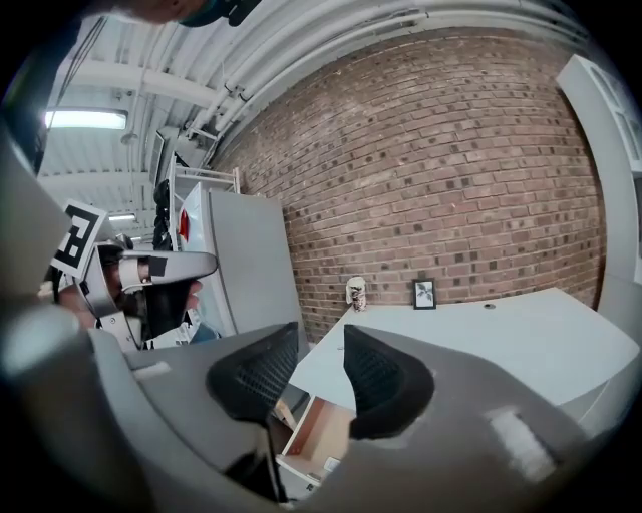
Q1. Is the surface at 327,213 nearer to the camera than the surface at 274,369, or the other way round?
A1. the surface at 274,369

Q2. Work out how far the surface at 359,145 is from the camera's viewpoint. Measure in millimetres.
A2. 716 mm

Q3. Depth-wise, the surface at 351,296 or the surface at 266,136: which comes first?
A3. the surface at 351,296

